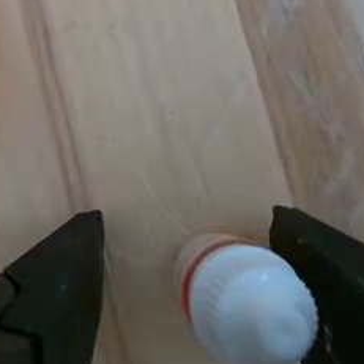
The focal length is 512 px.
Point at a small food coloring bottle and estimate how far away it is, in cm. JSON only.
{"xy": [245, 303], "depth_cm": 7.0}
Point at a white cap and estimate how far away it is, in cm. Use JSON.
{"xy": [273, 315], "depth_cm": 6.9}
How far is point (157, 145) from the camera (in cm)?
10.5
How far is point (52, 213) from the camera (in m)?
0.103
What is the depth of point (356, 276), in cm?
7.1
